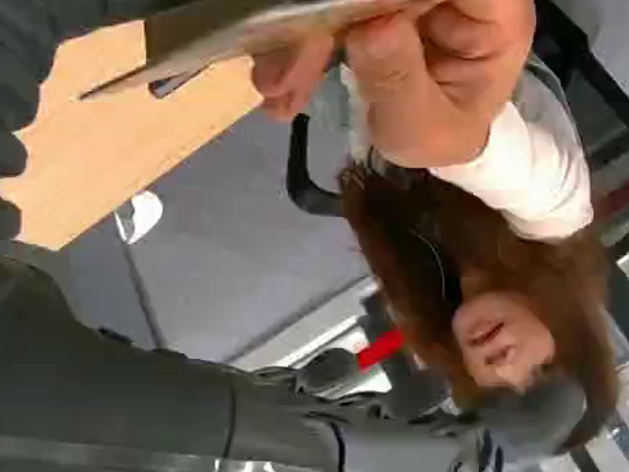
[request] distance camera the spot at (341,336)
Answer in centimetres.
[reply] Seen from the camera, the spot at (341,336) lies at a depth of 332.0 cm.
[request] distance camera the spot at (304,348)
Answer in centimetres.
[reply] Seen from the camera, the spot at (304,348) lies at a depth of 329.0 cm.
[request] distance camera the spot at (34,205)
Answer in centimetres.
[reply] Seen from the camera, the spot at (34,205) lies at a depth of 67.8 cm.
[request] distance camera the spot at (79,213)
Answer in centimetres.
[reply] Seen from the camera, the spot at (79,213) lies at a depth of 72.6 cm.
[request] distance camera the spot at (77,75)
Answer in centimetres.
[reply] Seen from the camera, the spot at (77,75) lies at a depth of 54.7 cm.
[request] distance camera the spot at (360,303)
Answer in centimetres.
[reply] Seen from the camera, the spot at (360,303) lies at a depth of 325.0 cm.
